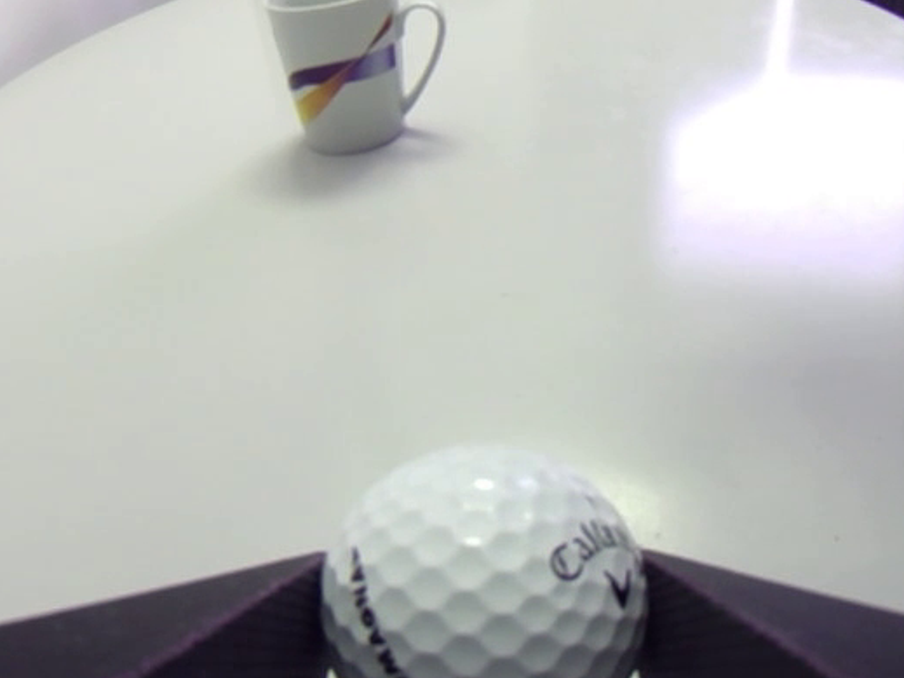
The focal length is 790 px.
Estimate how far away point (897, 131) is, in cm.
45.4
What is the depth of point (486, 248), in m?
0.387
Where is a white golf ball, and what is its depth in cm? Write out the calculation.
Pixel: (485, 563)
Edge pixels: (324, 605), (643, 605)
Span in the image = 643 - 324 = 319 px
Actual span ≈ 4.9 cm
Distance = focal length * actual span / span in the image = 790 * 4.9 / 319 = 12.1 cm
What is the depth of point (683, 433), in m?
0.294
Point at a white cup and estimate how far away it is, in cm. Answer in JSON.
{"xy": [338, 20], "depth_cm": 40.4}
